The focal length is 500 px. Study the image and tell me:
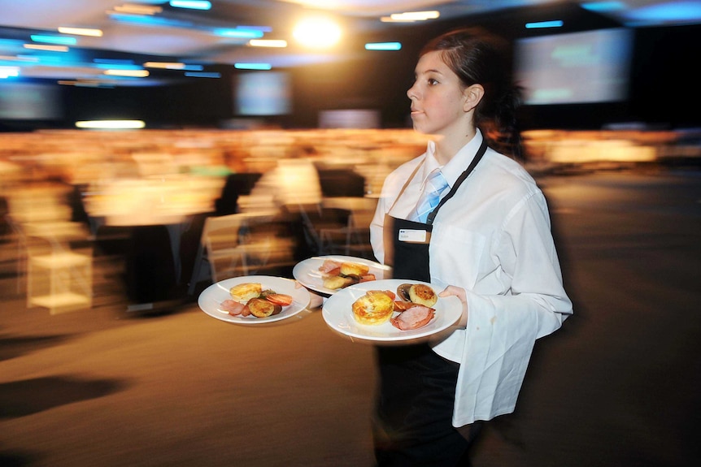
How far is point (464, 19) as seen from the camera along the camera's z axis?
990 cm

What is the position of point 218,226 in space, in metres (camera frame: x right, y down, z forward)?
(-0.99, -0.05, 3.71)

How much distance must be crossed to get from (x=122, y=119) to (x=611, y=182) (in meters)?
12.5

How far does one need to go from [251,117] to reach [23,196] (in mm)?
10843

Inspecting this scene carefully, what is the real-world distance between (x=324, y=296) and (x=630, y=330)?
2896 mm

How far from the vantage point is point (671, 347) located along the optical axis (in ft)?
10.2

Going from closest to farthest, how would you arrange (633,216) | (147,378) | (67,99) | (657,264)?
(147,378)
(657,264)
(633,216)
(67,99)

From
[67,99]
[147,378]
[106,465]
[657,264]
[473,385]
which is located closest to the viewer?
[473,385]

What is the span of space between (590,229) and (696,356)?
3.59 m

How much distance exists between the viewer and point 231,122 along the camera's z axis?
13172mm

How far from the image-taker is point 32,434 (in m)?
2.25

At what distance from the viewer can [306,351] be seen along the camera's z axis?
3078 mm

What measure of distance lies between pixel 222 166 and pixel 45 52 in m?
8.46

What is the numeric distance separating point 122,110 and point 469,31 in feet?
47.0

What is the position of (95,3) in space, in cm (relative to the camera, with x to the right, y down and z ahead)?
(-385, -347, 748)

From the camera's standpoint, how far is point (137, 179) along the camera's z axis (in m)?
3.85

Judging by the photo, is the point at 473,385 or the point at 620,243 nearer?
the point at 473,385

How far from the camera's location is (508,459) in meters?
2.09

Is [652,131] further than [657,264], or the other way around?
[652,131]

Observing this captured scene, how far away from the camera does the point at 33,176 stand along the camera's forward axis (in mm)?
4535

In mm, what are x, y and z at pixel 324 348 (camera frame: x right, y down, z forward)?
(-166, 727, 3121)

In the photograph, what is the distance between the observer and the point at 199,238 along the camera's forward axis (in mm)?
3967

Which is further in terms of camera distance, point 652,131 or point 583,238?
point 652,131
